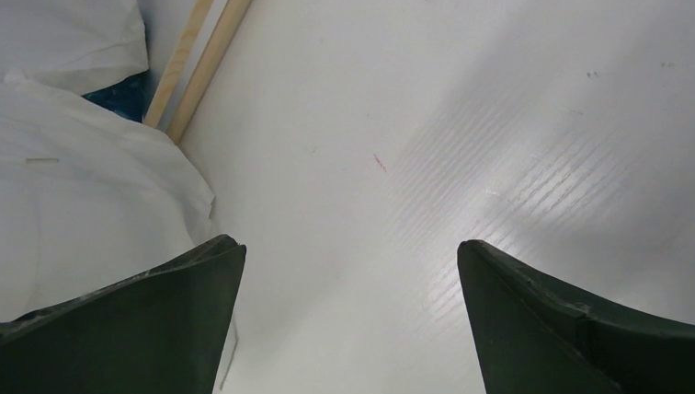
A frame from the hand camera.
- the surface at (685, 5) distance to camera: 171 mm
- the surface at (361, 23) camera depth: 288 mm
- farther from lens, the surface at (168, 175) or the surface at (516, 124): The surface at (168, 175)
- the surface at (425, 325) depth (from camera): 253 mm
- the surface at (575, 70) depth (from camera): 198 mm
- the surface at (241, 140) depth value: 385 mm
